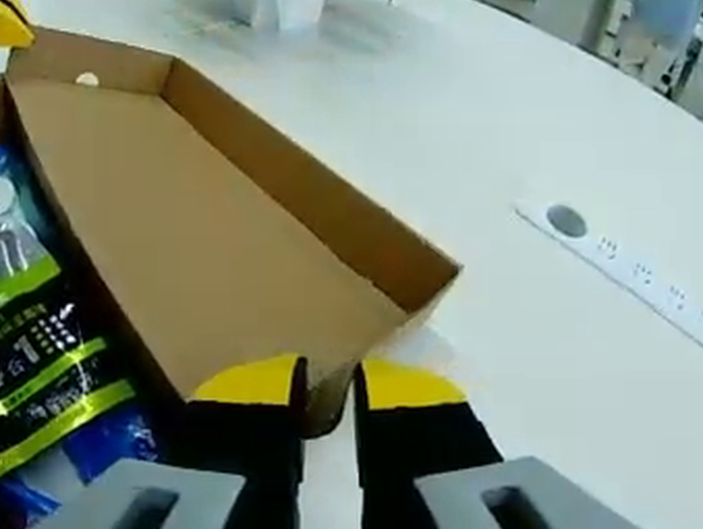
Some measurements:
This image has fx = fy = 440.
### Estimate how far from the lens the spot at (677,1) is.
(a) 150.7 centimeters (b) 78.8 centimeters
(a) 150.7 centimeters

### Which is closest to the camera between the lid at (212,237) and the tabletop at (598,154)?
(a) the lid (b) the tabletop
(a) the lid

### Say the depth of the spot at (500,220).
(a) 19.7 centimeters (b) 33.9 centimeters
(b) 33.9 centimeters

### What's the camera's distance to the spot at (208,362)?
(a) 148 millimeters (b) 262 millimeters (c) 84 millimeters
(a) 148 millimeters

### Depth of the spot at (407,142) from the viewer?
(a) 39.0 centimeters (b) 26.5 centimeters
(a) 39.0 centimeters

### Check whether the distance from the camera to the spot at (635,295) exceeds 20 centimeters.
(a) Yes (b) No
(a) Yes

